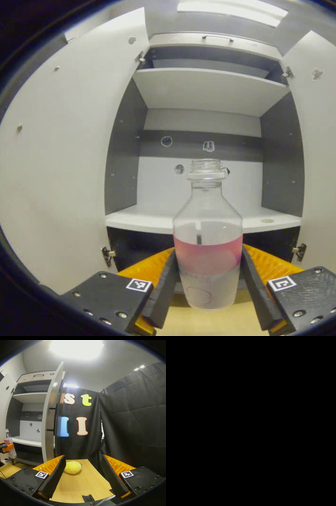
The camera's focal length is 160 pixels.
Operator: I need to know: is the open cabinet at (246, 190) nearer the camera than the spot at (307, 233) is?
a: No b: Yes
Robot: a
Operator: Can you estimate how far the open cabinet at (246, 190) is from the spot at (191, 125)?
a: 389 mm b: 614 mm
Robot: a
Operator: From where the camera sits, does the spot at (191, 125) lie nearer than the spot at (100, 102)?
a: No b: Yes
Robot: a
